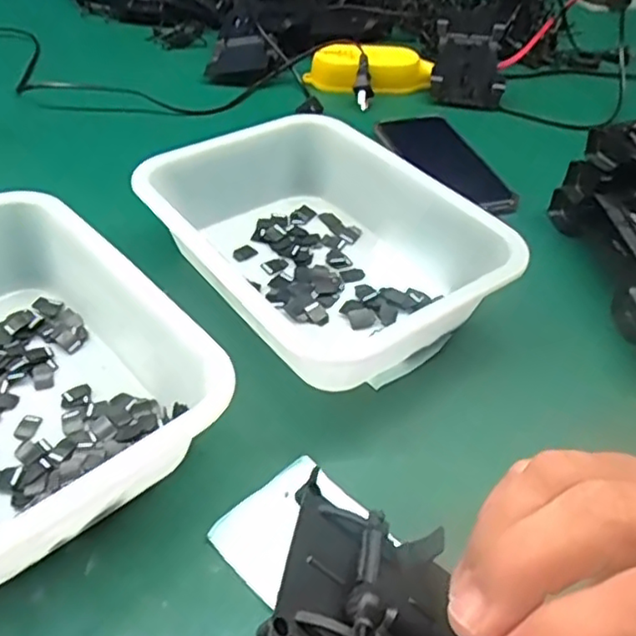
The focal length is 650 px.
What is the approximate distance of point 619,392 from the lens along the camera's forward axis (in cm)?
42.8

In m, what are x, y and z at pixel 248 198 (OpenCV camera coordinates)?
(-0.059, -0.101, 0.551)

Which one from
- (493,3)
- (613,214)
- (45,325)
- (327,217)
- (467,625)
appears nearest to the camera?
(467,625)

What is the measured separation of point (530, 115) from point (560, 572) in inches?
25.21

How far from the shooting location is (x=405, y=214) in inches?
19.50

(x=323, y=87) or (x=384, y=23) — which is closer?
(x=323, y=87)

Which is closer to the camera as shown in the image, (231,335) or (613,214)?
(231,335)

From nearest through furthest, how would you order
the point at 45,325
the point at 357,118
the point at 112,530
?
the point at 112,530
the point at 45,325
the point at 357,118

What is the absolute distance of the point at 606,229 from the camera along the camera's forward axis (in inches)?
19.49

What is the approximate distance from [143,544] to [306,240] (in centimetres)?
26.9

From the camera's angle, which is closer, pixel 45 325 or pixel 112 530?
pixel 112 530

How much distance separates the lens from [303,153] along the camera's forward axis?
533 mm

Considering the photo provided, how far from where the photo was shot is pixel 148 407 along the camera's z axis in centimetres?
38.7

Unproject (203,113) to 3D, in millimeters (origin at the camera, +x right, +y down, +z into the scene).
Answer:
(-119, -213, 678)

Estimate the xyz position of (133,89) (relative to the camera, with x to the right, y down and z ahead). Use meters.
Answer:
(-0.197, -0.245, 0.699)

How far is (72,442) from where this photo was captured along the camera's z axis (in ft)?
1.201

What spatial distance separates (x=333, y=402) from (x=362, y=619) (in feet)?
0.742

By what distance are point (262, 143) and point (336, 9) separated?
42.7cm

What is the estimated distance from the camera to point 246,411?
0.384 m

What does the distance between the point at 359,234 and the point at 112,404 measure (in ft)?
0.792

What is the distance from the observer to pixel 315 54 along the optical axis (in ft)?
2.409

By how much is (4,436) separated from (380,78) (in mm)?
540

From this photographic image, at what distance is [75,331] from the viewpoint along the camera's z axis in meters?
0.430
